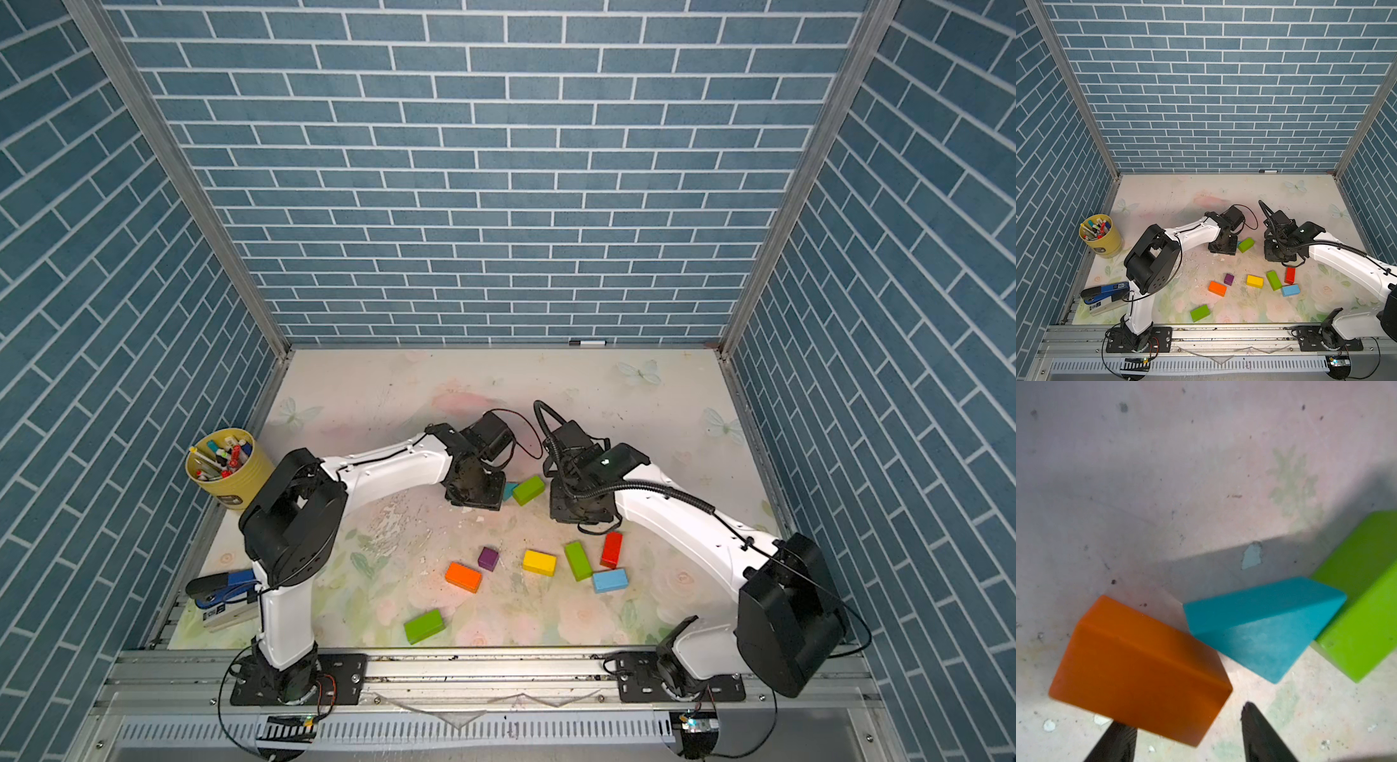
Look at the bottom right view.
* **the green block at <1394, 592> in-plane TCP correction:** right: 7.0 centimetres / up: 5.1 centimetres
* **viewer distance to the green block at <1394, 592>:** 7.3 centimetres
